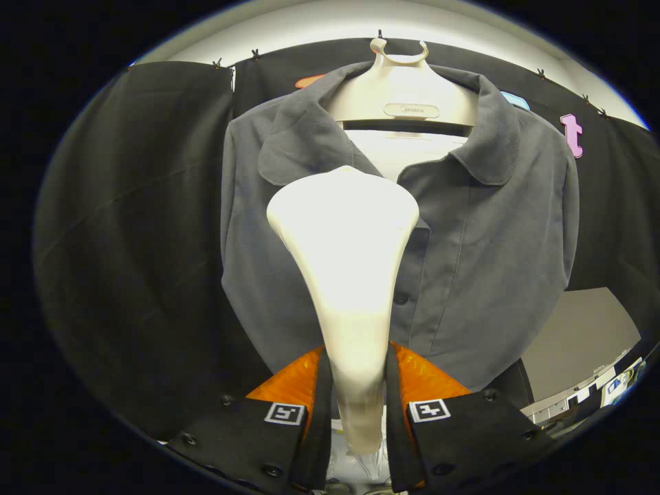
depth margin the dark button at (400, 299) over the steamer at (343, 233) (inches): 4.3
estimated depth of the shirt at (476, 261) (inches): 8.1
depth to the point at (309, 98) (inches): 6.5
